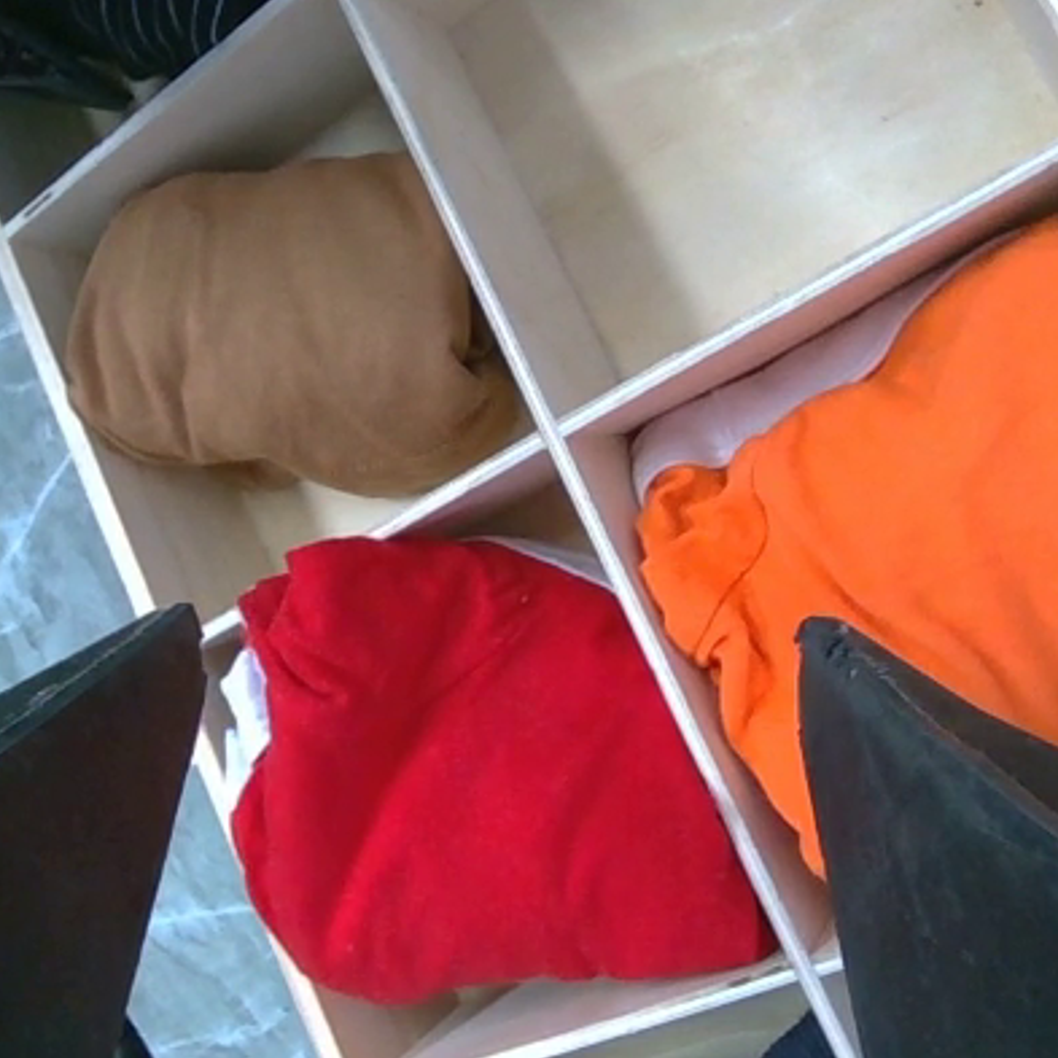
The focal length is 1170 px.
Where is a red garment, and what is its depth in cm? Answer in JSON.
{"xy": [477, 825], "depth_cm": 22.7}
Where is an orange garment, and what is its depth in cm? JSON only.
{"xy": [1016, 502], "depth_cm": 19.3}
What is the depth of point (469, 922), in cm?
23.0
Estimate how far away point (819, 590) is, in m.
0.212
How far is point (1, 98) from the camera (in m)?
0.304
